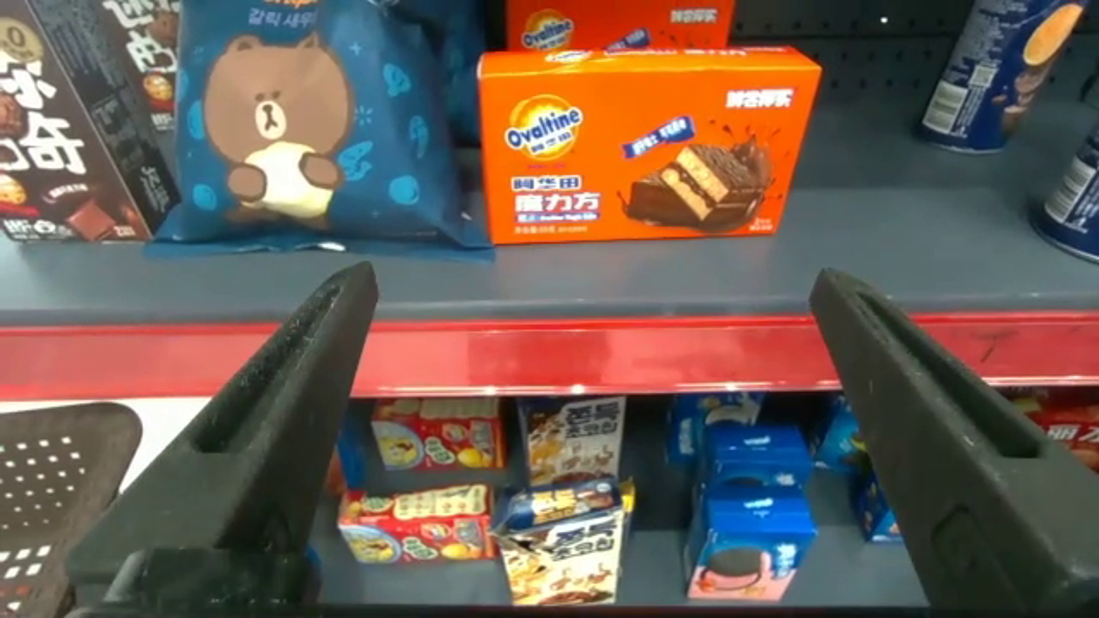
When carrying the yellow-and-red logo past obstacles, does the arm need more clearance than with the orange cardboard box near [643, 139]?
no
Is it a mistake to think the yellow-and-red logo is smaller in real life than the orange cardboard box near [643, 139]?
no
